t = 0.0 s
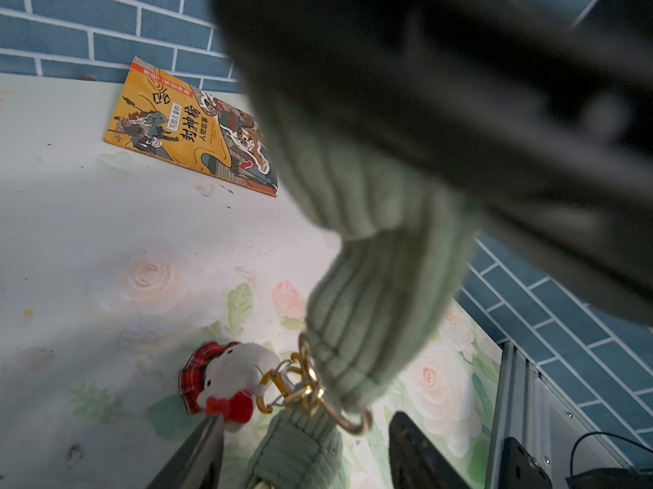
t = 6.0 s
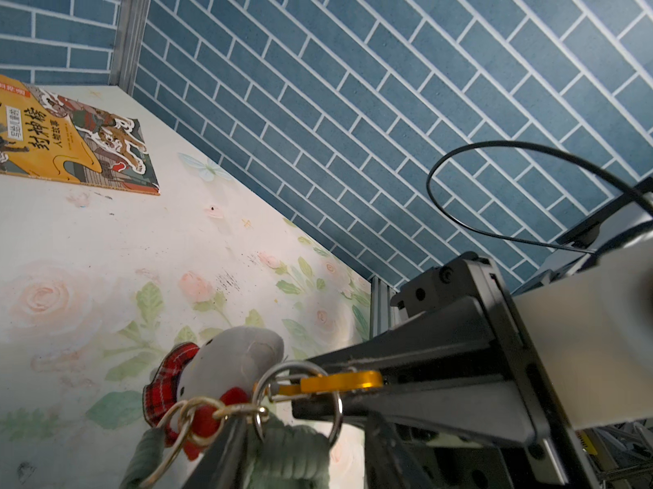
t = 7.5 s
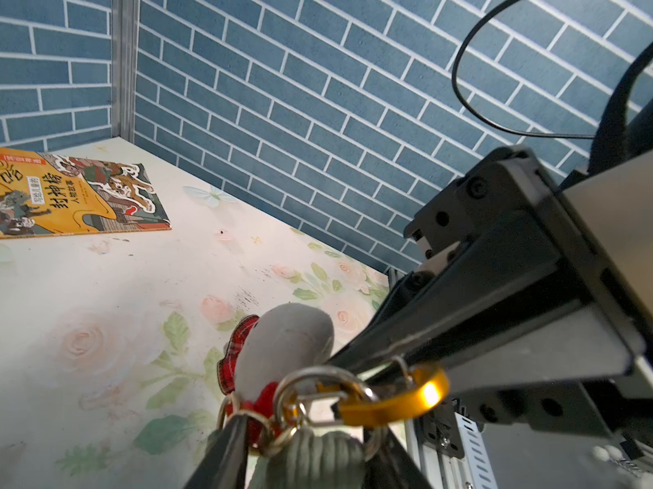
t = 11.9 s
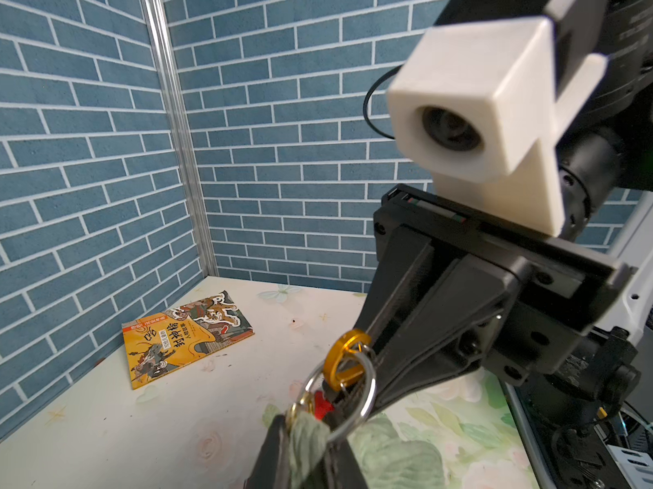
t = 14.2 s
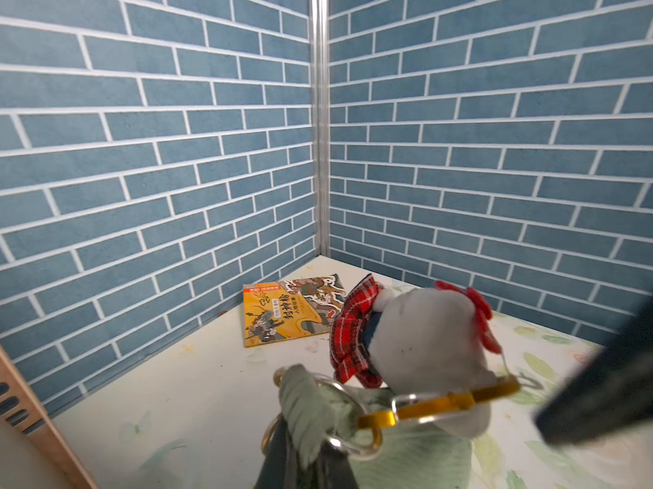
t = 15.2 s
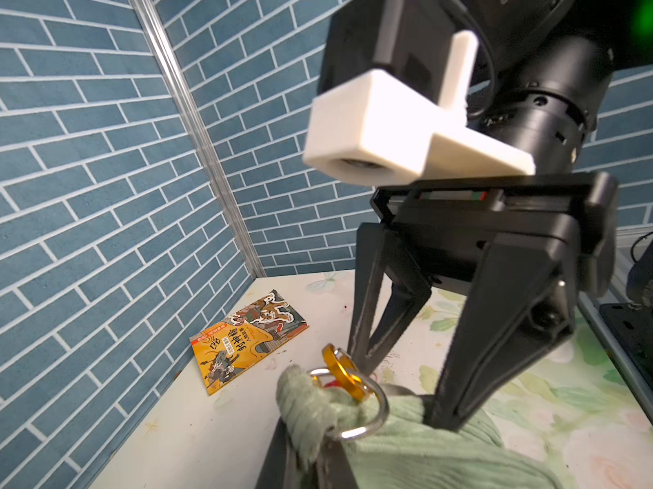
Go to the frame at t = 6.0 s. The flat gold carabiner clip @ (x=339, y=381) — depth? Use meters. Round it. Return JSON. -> {"result_m": 0.10}
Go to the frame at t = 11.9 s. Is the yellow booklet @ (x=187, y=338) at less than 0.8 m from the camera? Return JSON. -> {"result": true}
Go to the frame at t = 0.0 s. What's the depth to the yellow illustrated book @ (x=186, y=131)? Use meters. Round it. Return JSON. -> {"result_m": 0.38}
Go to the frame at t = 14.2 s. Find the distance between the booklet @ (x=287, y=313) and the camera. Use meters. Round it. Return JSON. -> {"result_m": 0.56}
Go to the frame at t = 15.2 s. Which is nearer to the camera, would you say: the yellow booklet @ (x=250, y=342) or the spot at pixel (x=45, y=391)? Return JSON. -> {"result": "spot at pixel (x=45, y=391)"}
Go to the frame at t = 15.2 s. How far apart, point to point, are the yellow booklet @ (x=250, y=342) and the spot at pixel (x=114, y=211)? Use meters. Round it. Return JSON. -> {"result_m": 0.36}
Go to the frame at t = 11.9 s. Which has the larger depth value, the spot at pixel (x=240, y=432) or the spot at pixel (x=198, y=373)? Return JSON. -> {"result": "spot at pixel (x=198, y=373)"}
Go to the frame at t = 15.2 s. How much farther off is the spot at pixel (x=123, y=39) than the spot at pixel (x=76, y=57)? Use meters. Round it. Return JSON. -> {"result_m": 0.09}
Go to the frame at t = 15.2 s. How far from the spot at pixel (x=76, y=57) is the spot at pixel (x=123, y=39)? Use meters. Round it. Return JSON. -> {"result_m": 0.13}
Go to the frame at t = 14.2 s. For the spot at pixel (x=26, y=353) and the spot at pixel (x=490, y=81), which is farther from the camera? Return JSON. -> {"result": "spot at pixel (x=490, y=81)"}
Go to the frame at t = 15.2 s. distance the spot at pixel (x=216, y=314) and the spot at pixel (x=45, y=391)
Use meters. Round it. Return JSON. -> {"result_m": 0.37}
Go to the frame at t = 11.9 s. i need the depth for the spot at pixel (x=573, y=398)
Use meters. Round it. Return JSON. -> {"result_m": 0.35}
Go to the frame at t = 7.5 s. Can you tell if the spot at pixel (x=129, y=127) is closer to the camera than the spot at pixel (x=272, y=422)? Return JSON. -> {"result": false}
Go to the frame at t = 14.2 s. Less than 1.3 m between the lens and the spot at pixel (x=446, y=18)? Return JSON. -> {"result": true}
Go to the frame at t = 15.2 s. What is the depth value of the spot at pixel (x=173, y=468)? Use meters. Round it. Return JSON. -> {"result_m": 0.37}
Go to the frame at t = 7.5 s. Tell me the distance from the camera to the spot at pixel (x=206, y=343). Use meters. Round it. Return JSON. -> {"result_m": 0.33}
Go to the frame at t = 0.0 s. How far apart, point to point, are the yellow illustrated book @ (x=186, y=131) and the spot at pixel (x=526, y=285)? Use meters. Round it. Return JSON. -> {"result_m": 0.59}
